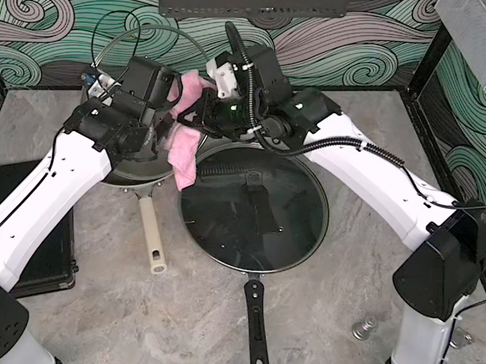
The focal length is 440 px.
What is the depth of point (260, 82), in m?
0.608
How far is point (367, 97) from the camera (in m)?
1.223
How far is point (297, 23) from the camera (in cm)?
112.3
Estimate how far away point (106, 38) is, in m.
1.162
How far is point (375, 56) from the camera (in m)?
1.213
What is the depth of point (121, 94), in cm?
58.6
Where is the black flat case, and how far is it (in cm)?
(51, 257), 49.4 cm
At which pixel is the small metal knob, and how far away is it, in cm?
(360, 330), 80.4 cm
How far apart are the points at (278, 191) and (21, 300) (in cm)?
64.5
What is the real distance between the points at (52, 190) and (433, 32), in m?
1.071
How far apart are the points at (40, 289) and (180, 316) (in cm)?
27.7
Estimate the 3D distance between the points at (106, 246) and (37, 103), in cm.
48.1
